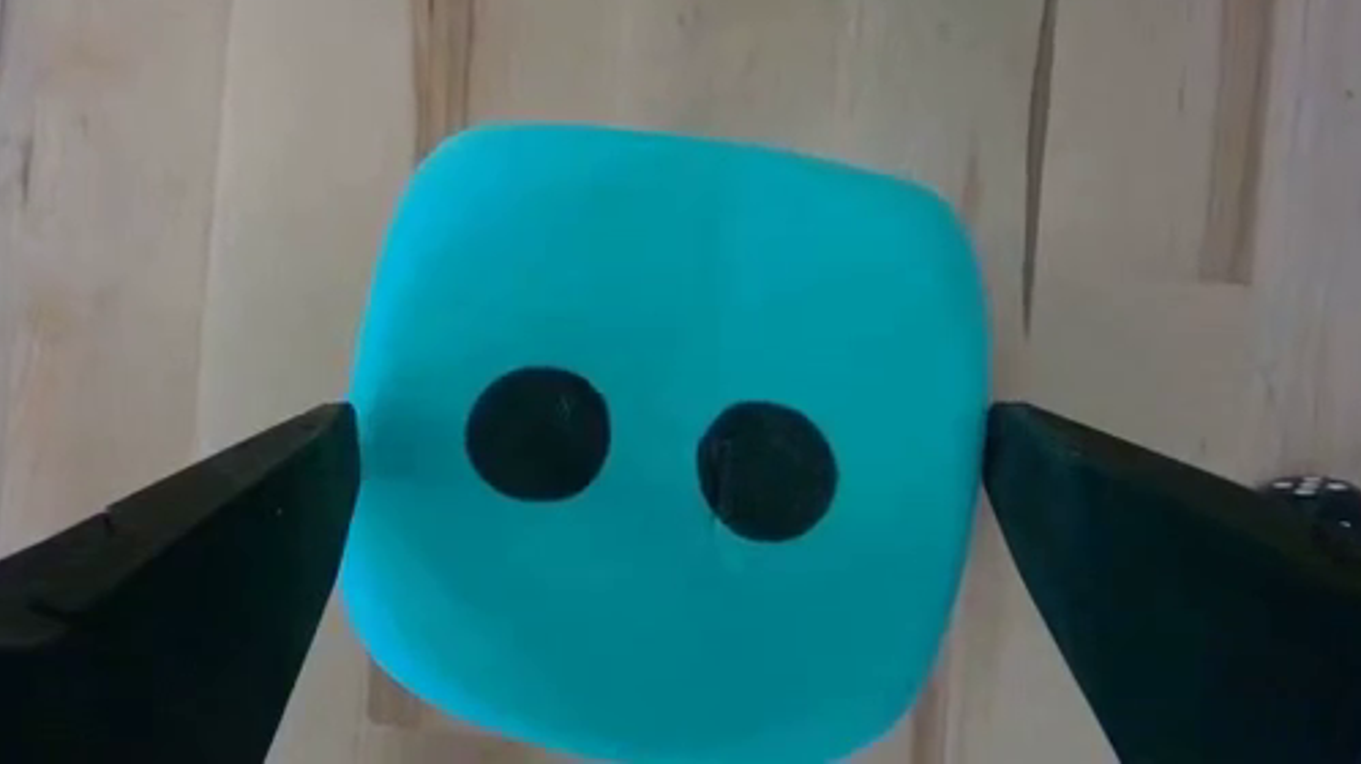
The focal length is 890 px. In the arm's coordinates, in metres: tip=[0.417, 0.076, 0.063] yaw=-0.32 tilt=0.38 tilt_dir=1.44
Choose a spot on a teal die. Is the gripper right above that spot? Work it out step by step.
Teal die: pixel (669, 249)
Spot straight below the gripper: (678, 435)
Offset right in the image ≈ -0.001 m
Offset up in the image ≈ 0.023 m
Image right, in the arm's axes = (cos(yaw), sin(yaw)) = (cos(-0.32), sin(-0.32)) = (0.949, -0.315)
Image up, in the arm's axes = (-sin(yaw), cos(yaw)) = (0.315, 0.949)
Move = offset right · image right + offset up · image up = -0.001 · (0.949, -0.315) + 0.023 · (0.315, 0.949) = (0.006, 0.022) m
Target = tip + move = (0.417, 0.076) + (0.006, 0.022) = (0.423, 0.098) m
Distance to move = √(0.006² + 0.022²) = 0.023 m
Lined up (within 0.02 m)? 0.023 ≥ 0.02, so no
